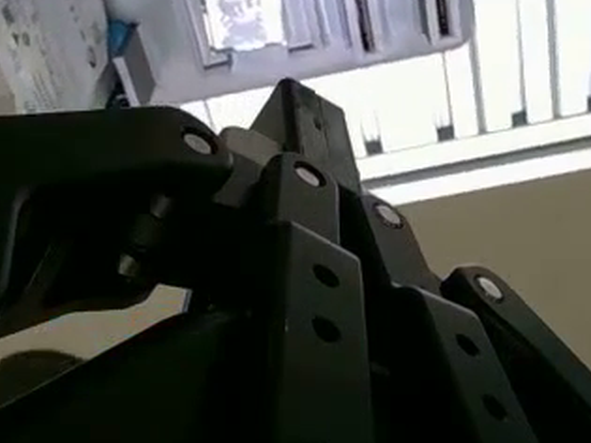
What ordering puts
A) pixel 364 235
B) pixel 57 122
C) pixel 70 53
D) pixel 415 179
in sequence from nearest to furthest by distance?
pixel 57 122
pixel 364 235
pixel 70 53
pixel 415 179

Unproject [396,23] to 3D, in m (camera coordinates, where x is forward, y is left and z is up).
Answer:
(0.353, -0.049, 0.096)

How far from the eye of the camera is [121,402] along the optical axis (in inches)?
2.84

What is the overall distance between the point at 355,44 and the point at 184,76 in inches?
3.52

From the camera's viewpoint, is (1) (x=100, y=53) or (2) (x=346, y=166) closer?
(2) (x=346, y=166)

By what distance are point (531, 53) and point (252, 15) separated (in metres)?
0.14

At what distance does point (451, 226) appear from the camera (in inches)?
49.82

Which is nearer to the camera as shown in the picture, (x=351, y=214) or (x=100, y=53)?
(x=351, y=214)

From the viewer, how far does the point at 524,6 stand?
1.179 ft

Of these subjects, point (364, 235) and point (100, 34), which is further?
point (100, 34)

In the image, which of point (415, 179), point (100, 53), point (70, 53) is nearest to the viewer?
point (70, 53)

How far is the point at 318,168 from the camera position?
0.411 feet

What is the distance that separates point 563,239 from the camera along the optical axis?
124.9cm

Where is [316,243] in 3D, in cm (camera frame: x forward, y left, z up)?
(9.9, -0.3, -0.3)

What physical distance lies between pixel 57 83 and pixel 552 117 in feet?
0.85

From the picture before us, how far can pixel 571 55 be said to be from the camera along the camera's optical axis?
0.38 m

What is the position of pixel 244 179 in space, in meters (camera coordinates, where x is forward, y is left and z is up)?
(0.119, 0.008, 0.007)

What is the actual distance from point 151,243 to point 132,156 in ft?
0.04

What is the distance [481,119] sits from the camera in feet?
1.30

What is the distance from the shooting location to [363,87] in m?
0.38

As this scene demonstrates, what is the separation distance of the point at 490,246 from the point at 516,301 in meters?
1.22

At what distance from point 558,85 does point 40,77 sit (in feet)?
0.86

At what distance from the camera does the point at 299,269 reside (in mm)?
91
